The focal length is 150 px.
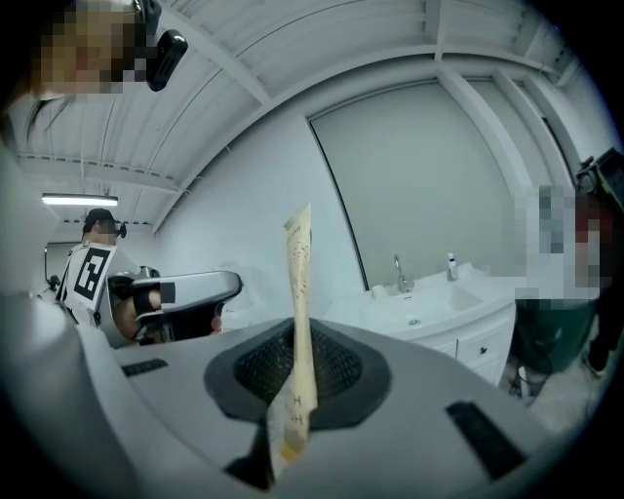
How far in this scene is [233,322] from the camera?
103.9cm

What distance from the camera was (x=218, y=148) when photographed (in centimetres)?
127.0

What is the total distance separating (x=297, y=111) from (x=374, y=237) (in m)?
1.32

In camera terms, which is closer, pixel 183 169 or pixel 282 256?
pixel 282 256

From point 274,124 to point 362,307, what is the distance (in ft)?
5.69

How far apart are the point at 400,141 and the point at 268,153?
113.3 cm

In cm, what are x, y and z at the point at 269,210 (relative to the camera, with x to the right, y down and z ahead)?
(-34.9, -33.1, 120.9)

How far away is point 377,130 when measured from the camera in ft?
3.16

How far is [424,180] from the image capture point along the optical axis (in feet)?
2.86

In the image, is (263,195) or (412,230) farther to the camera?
(263,195)

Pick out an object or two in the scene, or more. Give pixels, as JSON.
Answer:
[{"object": "tube", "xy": [299, 291]}]

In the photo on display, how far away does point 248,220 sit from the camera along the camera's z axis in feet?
4.28

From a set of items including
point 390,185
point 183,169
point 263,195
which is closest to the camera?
point 390,185

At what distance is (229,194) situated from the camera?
1.40m

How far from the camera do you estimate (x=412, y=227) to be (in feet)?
3.06

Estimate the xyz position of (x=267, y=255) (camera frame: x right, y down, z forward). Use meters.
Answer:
(-0.369, 0.060, 1.237)

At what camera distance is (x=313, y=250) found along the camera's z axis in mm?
1084

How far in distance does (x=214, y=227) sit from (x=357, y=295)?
1636mm
